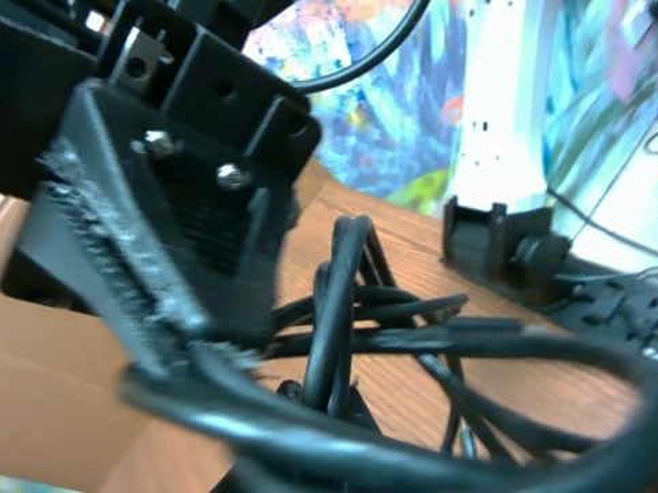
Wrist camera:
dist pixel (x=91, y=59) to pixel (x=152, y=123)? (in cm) It comes to 2.8 centimeters.
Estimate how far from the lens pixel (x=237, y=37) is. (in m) Around 0.194 meters.
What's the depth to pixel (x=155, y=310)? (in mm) Somewhere near 84 millimeters.
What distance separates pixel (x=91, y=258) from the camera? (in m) Estimated at 0.094 meters.
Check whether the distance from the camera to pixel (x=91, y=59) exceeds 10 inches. No
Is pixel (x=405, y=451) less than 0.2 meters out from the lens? Yes
